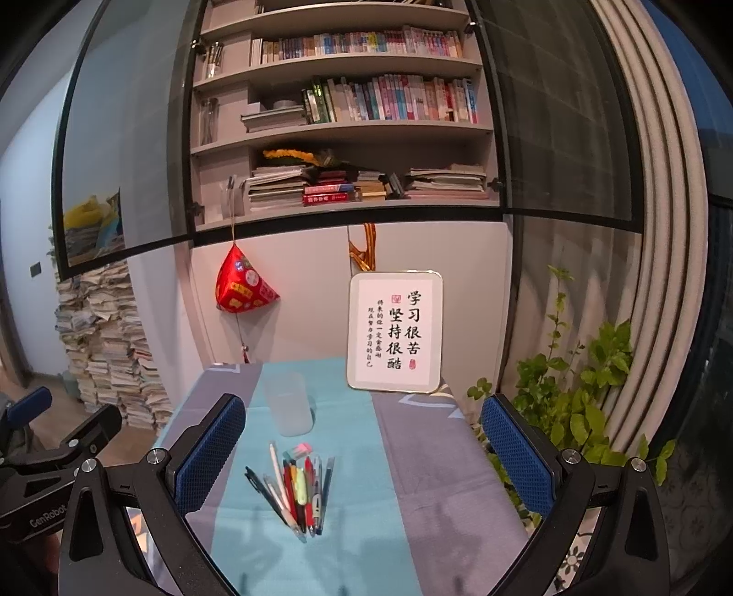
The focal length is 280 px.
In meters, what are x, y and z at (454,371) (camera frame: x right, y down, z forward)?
(0.332, 0.214, 0.986)

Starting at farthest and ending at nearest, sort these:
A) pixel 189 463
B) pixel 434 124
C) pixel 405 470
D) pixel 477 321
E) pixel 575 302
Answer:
pixel 477 321
pixel 434 124
pixel 575 302
pixel 405 470
pixel 189 463

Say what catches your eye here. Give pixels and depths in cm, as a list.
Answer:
- tablecloth (426, 463): 37.2 cm

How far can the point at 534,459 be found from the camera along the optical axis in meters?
0.066

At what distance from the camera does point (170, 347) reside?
81.5 centimetres

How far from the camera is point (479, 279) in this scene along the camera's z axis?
2.850 ft

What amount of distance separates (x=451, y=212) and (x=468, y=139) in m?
0.362

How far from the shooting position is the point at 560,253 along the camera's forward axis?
0.672 meters

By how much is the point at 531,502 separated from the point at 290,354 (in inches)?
35.76

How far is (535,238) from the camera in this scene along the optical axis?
2.589 feet

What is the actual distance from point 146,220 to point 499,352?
4.036ft

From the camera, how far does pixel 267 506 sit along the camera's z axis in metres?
0.303

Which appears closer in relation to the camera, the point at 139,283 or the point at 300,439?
the point at 300,439

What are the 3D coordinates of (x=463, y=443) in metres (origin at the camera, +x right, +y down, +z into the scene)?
(0.160, 0.209, 0.400)

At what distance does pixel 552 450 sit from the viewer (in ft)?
0.218

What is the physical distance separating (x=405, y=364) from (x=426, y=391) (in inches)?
2.69

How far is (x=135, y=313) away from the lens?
84.0cm

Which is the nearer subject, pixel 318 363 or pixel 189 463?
pixel 189 463
